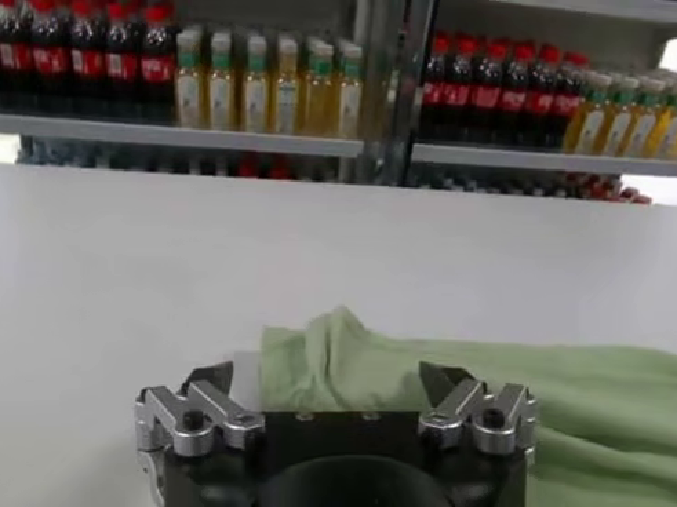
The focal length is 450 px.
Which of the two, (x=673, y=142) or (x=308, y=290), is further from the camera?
(x=673, y=142)

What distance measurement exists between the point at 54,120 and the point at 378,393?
3.248 feet

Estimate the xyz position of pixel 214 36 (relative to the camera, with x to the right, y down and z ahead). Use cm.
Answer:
(-27.2, -47.4, 97.1)

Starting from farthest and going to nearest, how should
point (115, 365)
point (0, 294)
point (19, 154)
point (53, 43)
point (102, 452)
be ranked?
point (19, 154) → point (53, 43) → point (0, 294) → point (115, 365) → point (102, 452)

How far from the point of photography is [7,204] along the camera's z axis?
0.404m

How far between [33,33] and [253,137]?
1.584 ft

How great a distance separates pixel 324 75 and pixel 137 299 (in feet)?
2.775

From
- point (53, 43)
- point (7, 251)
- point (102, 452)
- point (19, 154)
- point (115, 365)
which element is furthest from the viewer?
point (19, 154)

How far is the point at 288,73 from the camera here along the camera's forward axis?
39.77 inches

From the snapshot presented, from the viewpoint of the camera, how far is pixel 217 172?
120.2 centimetres

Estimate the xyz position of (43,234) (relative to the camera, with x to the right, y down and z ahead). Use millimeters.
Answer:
(-253, -16, 369)

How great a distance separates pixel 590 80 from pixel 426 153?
1.508 ft

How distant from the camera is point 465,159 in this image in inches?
45.26

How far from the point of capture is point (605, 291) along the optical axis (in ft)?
1.384

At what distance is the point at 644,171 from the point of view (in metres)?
1.261

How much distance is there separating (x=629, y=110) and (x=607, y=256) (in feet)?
2.988

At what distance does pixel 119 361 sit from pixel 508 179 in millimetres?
1408

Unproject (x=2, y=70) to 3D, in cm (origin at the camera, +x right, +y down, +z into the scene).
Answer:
(-70.6, -38.3, 89.4)

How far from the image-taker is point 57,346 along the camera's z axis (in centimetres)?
26.2

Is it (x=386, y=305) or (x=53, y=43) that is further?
(x=53, y=43)

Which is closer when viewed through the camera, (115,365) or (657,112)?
(115,365)

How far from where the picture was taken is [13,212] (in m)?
0.393

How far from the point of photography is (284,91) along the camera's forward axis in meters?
1.016
